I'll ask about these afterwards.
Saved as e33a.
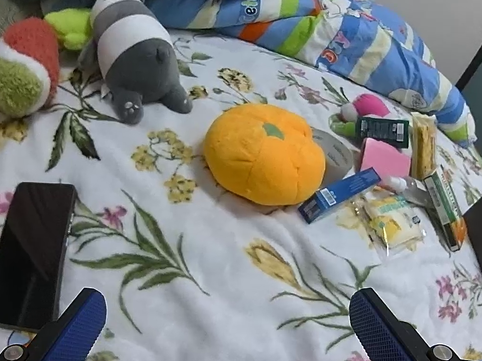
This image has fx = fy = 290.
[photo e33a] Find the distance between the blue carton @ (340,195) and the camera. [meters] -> Around 0.341 m.
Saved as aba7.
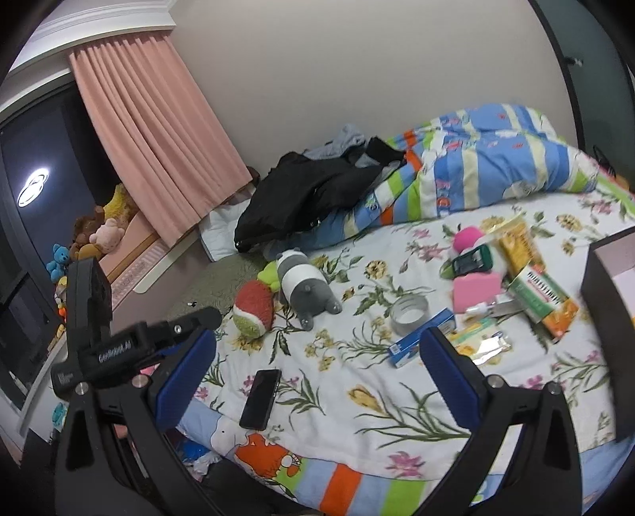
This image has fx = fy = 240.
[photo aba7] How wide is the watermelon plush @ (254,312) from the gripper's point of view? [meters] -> My estimate is 0.121 m.
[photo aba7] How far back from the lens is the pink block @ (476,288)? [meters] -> Somewhere near 0.404 m.
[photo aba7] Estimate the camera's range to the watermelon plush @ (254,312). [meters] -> It's roughly 0.641 m from the lens.
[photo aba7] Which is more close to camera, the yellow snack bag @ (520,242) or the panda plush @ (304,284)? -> Looks like the yellow snack bag.
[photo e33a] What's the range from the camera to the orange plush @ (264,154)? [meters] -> Its depth is about 0.292 m.
